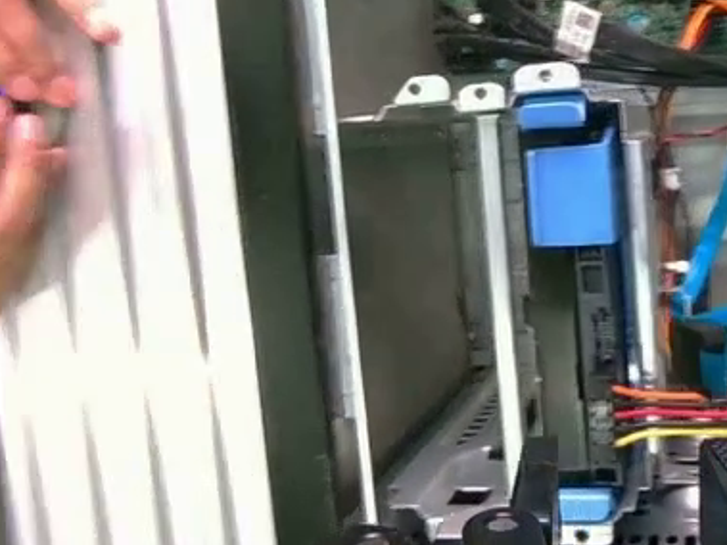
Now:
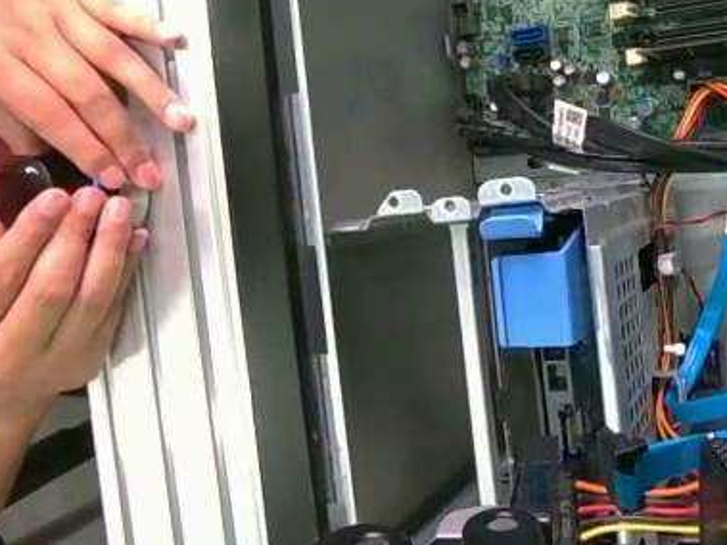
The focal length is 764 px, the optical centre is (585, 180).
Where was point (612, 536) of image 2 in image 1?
[643, 442]
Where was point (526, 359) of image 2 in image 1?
[557, 260]
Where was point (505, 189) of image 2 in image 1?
[544, 75]
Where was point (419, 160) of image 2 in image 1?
[400, 68]
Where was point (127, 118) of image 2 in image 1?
[39, 23]
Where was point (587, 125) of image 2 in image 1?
[599, 30]
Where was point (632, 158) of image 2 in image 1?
[640, 68]
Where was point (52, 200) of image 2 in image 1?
out of view
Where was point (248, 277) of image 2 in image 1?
[247, 168]
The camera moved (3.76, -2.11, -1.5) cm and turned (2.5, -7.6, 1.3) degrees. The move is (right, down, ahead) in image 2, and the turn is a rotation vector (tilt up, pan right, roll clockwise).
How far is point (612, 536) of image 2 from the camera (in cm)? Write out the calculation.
Same point in image 1: (643, 442)
Lens distortion: small
Corrected for the turn = (643, 442) rotated by (-2.5, 7.6, -1.3) degrees = (755, 483)
Disparity in x = 755 - 612 = 143 px
Pixels from centre = 755 - 585 = 170 px
Depth = (focal length · move right - pixels from centre · move ahead) / disparity = (764 · 3.76 - 170 · (-1.5)) / 143 = (2872.64 - (-255)) / 143 = 3127.64 / 143 = 21.9 cm
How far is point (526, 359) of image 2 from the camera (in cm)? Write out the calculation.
Same point in image 1: (557, 260)
Lens distortion: small
Corrected for the turn = (557, 260) rotated by (-2.5, 7.6, -1.3) degrees = (661, 294)
Disparity in x = 661 - 526 = 135 px
Pixels from centre = 661 - 585 = 76 px
Depth = (focal length · move right - pixels from centre · move ahead) / disparity = (764 · 3.76 - 76 · (-1.5)) / 135 = (2872.64 - (-114)) / 135 = 2986.64 / 135 = 22.1 cm
